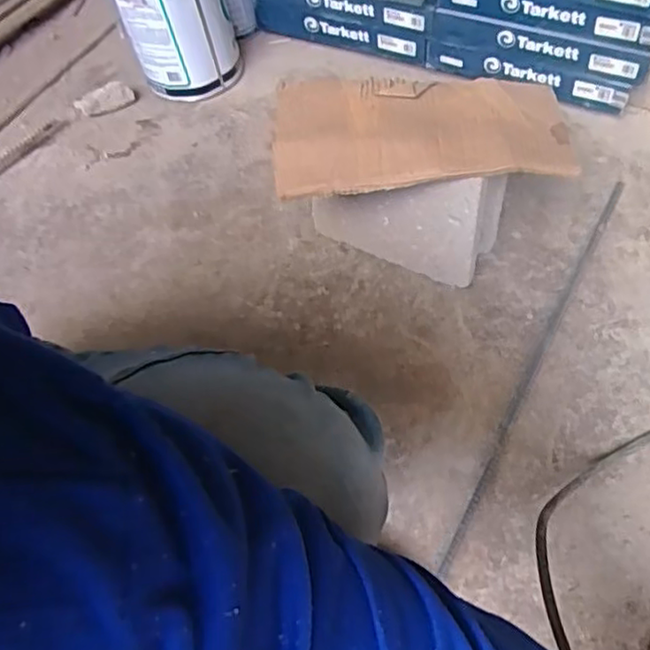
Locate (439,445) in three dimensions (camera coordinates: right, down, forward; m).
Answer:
(0.130, 0.134, 0.702)

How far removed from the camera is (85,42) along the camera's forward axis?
1.261 meters

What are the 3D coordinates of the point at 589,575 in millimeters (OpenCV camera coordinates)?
(262, 247, 610)

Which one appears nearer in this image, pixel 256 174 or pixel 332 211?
pixel 332 211

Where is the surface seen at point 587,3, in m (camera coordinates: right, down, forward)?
(0.358, -0.437, 0.842)

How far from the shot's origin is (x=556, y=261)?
823 mm

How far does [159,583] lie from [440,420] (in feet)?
1.958

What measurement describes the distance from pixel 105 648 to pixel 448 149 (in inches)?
24.71

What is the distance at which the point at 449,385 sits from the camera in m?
0.741

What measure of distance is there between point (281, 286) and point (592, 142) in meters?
0.523

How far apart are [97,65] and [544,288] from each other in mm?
917

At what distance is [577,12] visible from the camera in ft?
2.824

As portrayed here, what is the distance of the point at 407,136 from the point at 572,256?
0.294 meters

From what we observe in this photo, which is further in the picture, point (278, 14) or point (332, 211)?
point (278, 14)

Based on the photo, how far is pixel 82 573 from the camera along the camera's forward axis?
0.137 m

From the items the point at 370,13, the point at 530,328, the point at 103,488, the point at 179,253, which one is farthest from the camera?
the point at 370,13

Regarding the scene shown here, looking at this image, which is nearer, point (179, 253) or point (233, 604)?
point (233, 604)

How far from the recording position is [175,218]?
0.939 metres

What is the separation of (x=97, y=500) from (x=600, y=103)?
3.260 feet

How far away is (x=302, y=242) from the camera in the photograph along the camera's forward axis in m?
0.891

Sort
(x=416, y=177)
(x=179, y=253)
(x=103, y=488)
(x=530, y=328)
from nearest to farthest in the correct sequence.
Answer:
(x=103, y=488)
(x=416, y=177)
(x=530, y=328)
(x=179, y=253)

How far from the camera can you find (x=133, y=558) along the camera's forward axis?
0.144 meters

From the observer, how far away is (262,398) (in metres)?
0.286
